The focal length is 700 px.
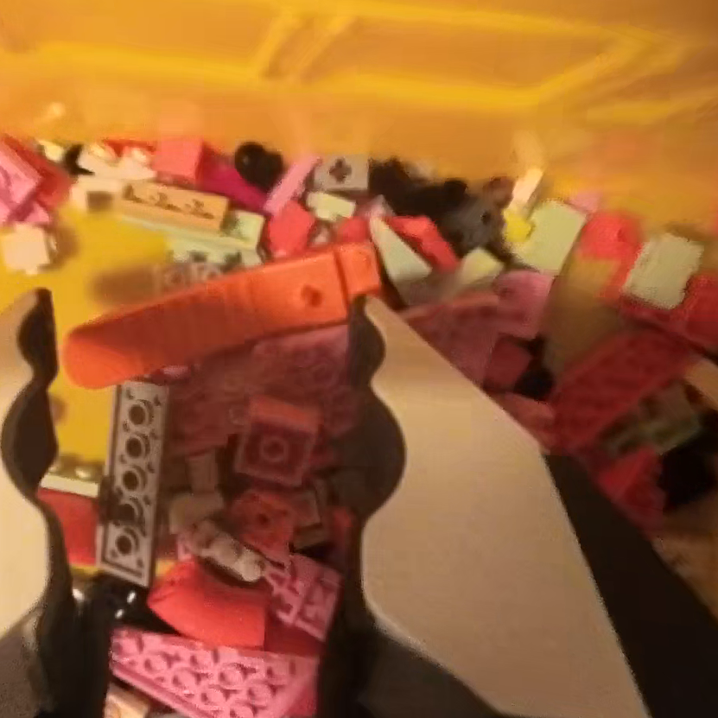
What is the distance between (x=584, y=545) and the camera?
8.6 centimetres

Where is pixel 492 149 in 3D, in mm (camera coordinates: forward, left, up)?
(151, -24, 42)

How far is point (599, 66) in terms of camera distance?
11.0 cm

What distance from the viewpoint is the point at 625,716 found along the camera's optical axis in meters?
0.069

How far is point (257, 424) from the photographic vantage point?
15.8cm

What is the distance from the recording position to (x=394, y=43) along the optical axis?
0.333 feet

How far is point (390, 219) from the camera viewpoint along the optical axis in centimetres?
16.1

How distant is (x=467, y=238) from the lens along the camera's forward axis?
17.2 centimetres

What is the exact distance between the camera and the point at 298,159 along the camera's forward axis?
0.155 m

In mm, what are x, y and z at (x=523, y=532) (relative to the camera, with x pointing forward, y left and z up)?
(87, -17, -20)

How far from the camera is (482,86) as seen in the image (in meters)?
0.118
